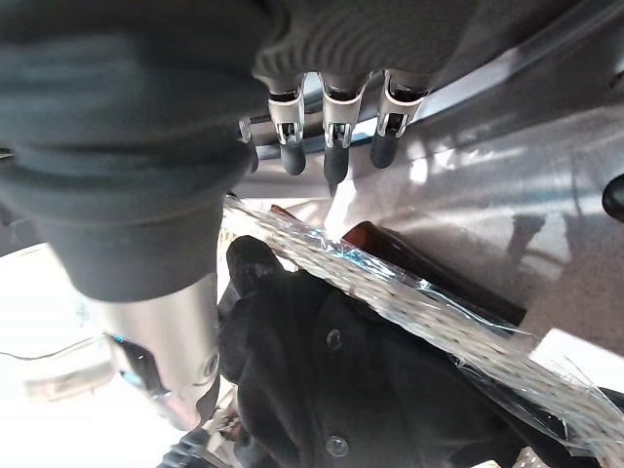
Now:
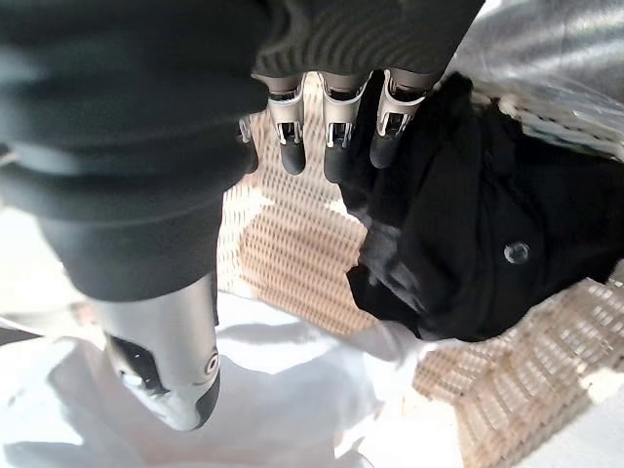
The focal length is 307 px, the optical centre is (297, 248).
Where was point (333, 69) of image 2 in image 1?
on the gripper
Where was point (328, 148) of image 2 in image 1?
on the gripper
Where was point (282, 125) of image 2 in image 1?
on the gripper
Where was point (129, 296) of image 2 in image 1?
on the gripper
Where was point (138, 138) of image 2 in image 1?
on the gripper
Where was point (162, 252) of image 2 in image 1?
on the gripper
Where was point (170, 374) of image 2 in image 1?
on the gripper
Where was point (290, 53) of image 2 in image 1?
on the gripper
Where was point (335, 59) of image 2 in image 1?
on the gripper
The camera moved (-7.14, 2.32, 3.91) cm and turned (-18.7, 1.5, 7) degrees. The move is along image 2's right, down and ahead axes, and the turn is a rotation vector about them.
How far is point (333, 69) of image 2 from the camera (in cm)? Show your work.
Same point in image 1: it moves with the camera, so can't triangulate
Depth by eye ≈ 7.6 cm
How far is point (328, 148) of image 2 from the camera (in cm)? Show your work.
Same point in image 1: it moves with the camera, so can't triangulate
Depth by eye ≈ 14.8 cm
